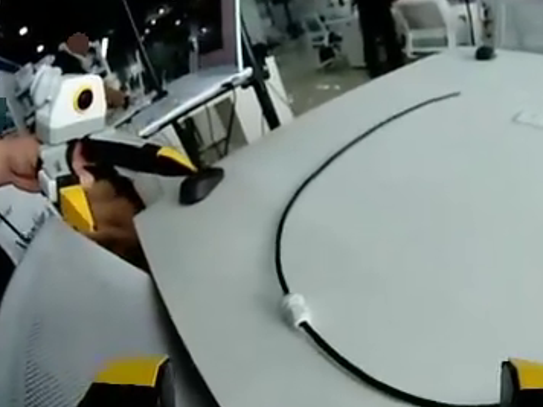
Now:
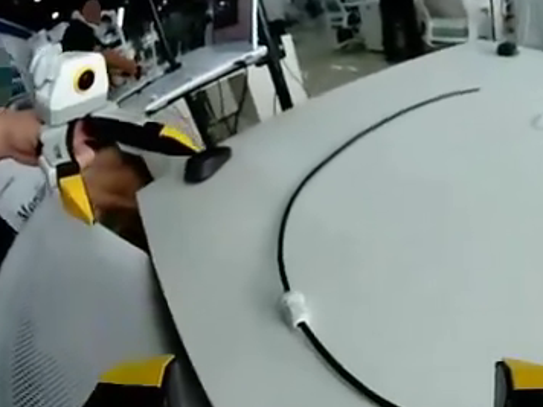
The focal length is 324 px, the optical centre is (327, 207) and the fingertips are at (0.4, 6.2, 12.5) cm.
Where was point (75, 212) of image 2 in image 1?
[77, 224]
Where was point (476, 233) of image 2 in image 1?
[467, 226]
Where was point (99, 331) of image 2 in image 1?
[107, 347]
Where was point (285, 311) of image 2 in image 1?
[287, 313]
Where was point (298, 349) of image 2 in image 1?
[300, 347]
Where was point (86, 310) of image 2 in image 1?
[92, 327]
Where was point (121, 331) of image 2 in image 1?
[127, 347]
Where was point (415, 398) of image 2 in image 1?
[416, 384]
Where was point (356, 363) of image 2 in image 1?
[357, 355]
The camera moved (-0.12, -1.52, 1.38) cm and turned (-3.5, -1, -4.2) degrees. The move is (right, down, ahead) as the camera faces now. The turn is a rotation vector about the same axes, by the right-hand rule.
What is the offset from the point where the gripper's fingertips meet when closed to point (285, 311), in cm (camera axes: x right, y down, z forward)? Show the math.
Match in image 1: (287, 313)
Lens distortion: small
Corrected for the turn = (287, 313) rotated by (3.5, 1, 4.2) degrees = (287, 288)
Disparity in y = 288 - 311 = -23 px
Pixels from centre = 288 - 207 = 81 px
Depth = (focal length * move down - pixels from centre * move ahead) / disparity = (324 * (-1.52) - 81 * 1.38) / (-23) = (-492.48 - 111.78) / (-23) = -604.26 / (-23) = 26.3 cm
Right of the camera ≈ -3.5 cm
Down from the camera ≈ 8.9 cm
Offset = (right, down, depth) - fingertips = (-3.5, 8.9, 26.3) - (0.4, 6.2, 12.5) = (-3.9, 2.7, 13.8) cm
Between the fingers? no
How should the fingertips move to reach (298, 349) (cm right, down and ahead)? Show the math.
Match in image 1: (300, 347)
Lens distortion: small
Corrected for the turn = (300, 347) rotated by (3.5, 1, 4.2) degrees = (297, 322)
Disparity in y = 322 - 349 = -27 px
Pixels from centre = 322 - 207 = 115 px
Depth = (focal length * move down - pixels from centre * move ahead) / disparity = (324 * (-1.52) - 115 * 1.38) / (-27) = (-492.48 - 158.7) / (-27) = -651.18 / (-27) = 24.1 cm
Right of the camera ≈ -2.3 cm
Down from the camera ≈ 11.5 cm
Offset = (right, down, depth) - fingertips = (-2.3, 11.5, 24.1) - (0.4, 6.2, 12.5) = (-2.7, 5.3, 11.6) cm
Between the fingers? no
